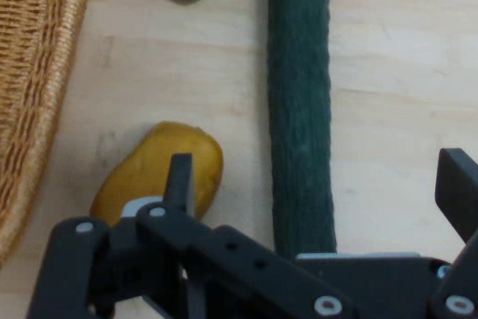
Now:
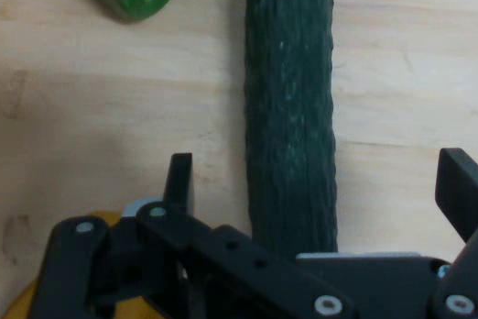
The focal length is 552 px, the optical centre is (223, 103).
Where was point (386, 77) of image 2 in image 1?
[370, 44]
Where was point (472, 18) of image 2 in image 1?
[434, 4]
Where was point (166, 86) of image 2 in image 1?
[210, 48]
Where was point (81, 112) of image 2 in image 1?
[150, 64]
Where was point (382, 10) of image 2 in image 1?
out of view
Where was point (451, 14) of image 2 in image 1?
[419, 1]
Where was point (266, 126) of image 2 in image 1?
[280, 67]
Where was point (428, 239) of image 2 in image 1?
[398, 157]
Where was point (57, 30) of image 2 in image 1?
[134, 9]
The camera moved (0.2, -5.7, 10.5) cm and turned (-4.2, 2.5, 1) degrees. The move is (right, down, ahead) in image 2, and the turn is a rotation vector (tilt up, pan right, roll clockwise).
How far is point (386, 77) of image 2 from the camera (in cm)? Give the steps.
In image 1: (370, 44)
Lens distortion: small
Without the rotation = (370, 44) rotated by (4.2, -2.5, -1) degrees = (345, 1)
Parallax in y = 1 − 77 = -76 px
Pixels from centre = 1 − 103 = -102 px
Depth = (focal length × move down − pixels from centre × move ahead) ÷ parallax = (552 × (-5.7) − (-102) × 10.5) ÷ (-76) = (-3146.4 − (-1071)) ÷ (-76) = -2075.4 ÷ (-76) = 27.3 cm
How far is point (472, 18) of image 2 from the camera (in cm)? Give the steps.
In image 1: (434, 4)
Lens distortion: small
Without the rotation = (434, 4) rotated by (4.2, -2.5, -1) degrees = (408, -40)
Parallax in x = 408 − 472 = -64 px
Pixels from centre = 408 − 223 = 185 px
Depth = (focal length × move right − pixels from centre × move ahead) ÷ parallax = (552 × 0.2 − 185 × 10.5) ÷ (-64) = (110.4 − 1942.5) ÷ (-64) = -1832.1 ÷ (-64) = 28.6 cm
